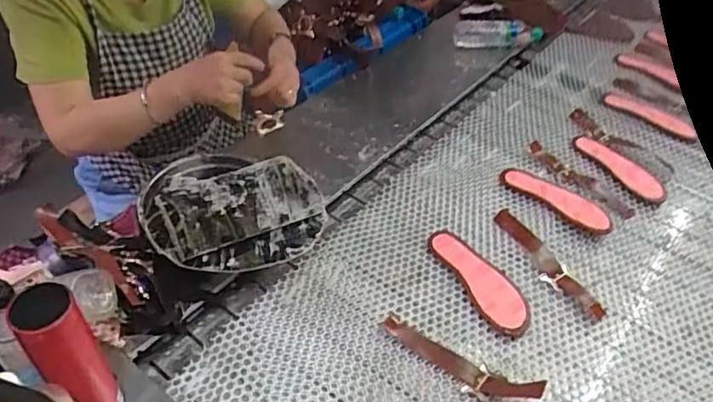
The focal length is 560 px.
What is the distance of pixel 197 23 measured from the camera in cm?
107.3

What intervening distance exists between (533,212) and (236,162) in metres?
0.542

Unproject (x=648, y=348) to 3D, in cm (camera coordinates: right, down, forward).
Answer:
(45.1, 22.8, 87.1)

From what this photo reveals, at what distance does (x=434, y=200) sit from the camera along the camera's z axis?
105.7 centimetres

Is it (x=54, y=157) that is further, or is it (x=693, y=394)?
(x=54, y=157)

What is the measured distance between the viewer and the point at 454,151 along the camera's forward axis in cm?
116.4

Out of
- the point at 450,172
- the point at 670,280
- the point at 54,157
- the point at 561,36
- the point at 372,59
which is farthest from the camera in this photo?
the point at 54,157

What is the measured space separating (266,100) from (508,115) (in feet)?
1.890

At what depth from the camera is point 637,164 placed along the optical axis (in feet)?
3.853

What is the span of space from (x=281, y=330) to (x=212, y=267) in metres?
0.148

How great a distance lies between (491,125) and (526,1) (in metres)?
0.491

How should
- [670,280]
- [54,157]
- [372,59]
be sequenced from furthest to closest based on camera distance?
[54,157]
[372,59]
[670,280]

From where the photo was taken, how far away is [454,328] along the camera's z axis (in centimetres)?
86.7

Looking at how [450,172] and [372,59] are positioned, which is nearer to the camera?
[450,172]

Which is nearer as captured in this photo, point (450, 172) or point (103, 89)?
point (103, 89)

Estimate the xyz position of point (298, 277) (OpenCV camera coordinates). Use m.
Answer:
(-0.096, 0.125, 0.930)

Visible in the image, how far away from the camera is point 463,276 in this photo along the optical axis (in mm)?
933

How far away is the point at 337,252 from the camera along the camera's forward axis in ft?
3.171

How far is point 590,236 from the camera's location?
100.4 centimetres

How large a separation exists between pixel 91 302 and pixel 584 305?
2.394 feet

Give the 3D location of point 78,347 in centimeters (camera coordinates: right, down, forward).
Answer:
(-30.6, 16.1, 62.2)

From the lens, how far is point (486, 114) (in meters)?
1.255

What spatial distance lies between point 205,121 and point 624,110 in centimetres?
95.1
